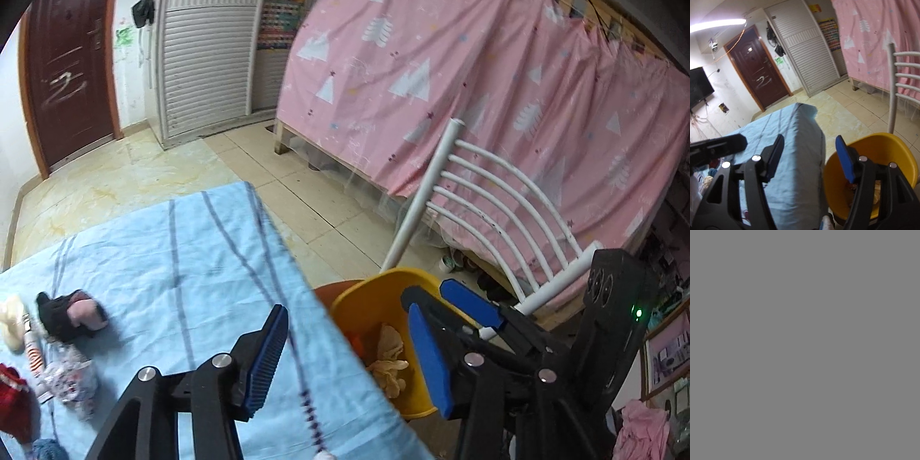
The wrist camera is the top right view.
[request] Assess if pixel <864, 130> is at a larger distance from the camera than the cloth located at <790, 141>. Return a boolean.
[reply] True
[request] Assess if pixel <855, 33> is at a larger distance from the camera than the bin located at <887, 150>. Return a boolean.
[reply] True
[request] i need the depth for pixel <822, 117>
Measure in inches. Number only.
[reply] 58.4
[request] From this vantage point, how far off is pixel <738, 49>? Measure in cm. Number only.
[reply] 188.2
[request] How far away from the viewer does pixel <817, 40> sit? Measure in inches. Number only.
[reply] 64.1
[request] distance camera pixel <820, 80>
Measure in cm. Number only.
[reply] 203.2
